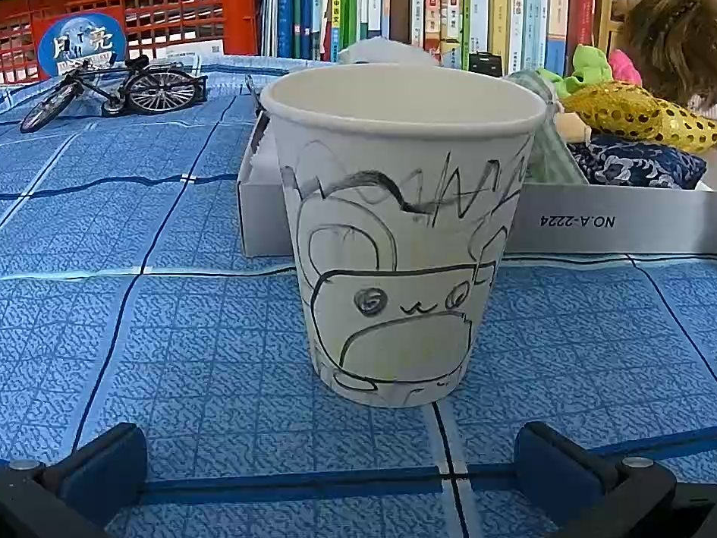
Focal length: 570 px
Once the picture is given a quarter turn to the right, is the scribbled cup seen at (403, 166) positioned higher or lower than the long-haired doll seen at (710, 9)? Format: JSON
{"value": "higher"}
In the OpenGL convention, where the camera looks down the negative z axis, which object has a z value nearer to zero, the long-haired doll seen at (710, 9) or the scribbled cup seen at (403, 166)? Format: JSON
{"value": "the scribbled cup"}
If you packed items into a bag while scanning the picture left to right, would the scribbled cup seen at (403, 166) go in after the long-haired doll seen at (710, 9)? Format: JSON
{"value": "no"}
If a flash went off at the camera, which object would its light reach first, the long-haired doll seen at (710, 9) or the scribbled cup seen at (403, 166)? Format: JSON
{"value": "the scribbled cup"}
